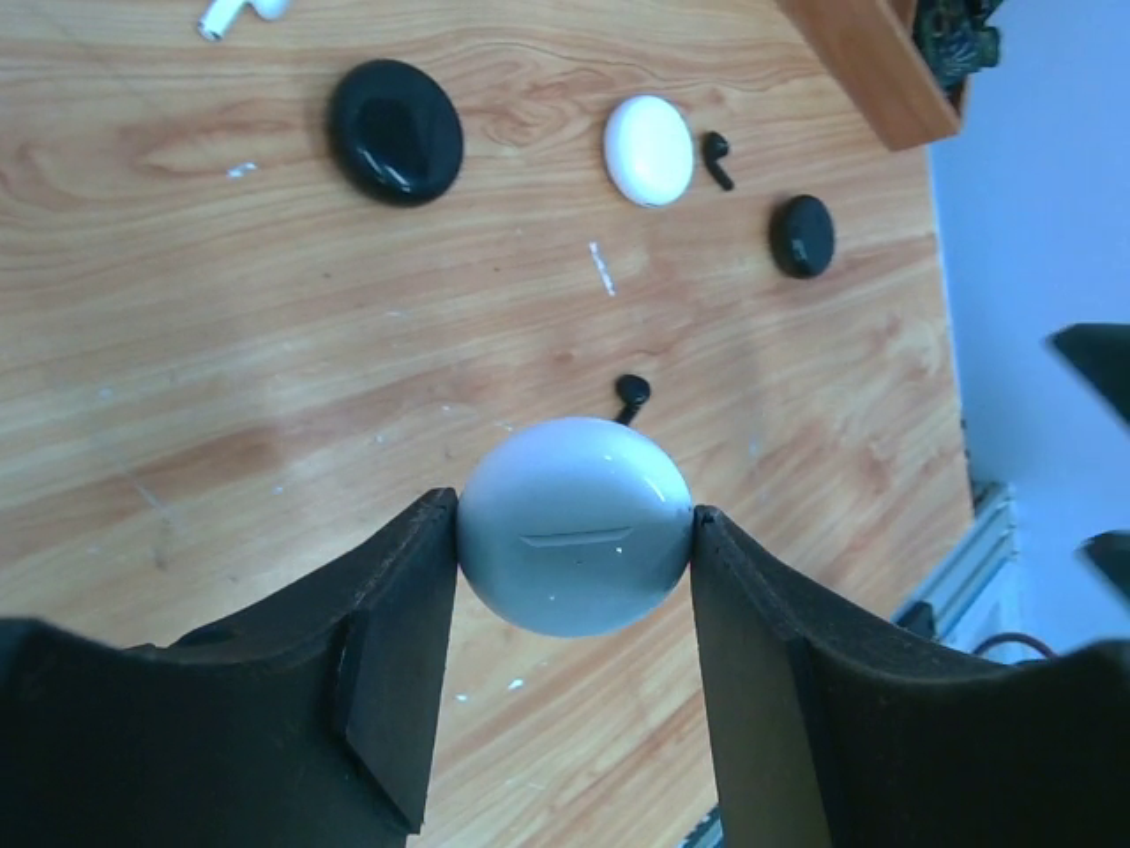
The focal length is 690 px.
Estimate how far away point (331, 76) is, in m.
0.236
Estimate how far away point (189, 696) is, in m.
0.047
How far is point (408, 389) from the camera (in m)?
0.256
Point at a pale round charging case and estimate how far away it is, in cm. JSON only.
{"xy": [572, 546], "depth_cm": 13.0}
